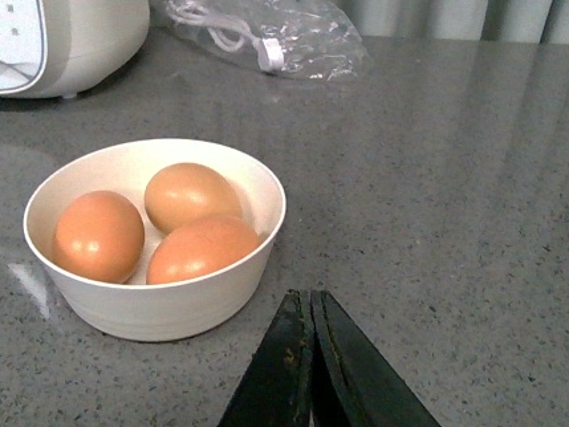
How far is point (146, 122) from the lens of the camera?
42.4 centimetres

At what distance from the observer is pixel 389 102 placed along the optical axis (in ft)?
1.575

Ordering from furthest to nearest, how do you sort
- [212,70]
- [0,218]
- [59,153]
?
[212,70] > [59,153] > [0,218]

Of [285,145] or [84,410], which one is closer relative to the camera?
[84,410]

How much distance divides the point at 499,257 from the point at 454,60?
13.96 inches

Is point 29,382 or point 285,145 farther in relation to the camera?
point 285,145

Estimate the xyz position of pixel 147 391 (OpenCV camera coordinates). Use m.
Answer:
(-0.056, 0.073, 0.216)

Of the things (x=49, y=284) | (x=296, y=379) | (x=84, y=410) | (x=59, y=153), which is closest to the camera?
(x=296, y=379)

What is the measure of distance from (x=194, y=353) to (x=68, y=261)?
6.9 centimetres

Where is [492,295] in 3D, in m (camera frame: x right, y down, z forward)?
(0.104, 0.041, 0.274)

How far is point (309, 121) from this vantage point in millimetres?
438

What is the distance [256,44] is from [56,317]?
0.364 metres

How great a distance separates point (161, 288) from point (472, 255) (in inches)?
7.19

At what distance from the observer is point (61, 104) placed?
1.463ft

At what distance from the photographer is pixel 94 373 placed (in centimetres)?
22.2

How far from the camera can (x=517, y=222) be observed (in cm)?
32.9

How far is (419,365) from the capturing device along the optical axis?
0.235 m

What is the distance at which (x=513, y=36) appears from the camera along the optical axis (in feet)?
2.152

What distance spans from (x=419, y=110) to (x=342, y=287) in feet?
0.808

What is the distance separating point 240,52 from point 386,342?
386 mm

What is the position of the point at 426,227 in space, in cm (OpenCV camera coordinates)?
(8.4, 0.8, 32.1)

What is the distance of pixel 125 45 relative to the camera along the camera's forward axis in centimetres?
46.2

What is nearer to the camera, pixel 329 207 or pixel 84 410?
pixel 84 410
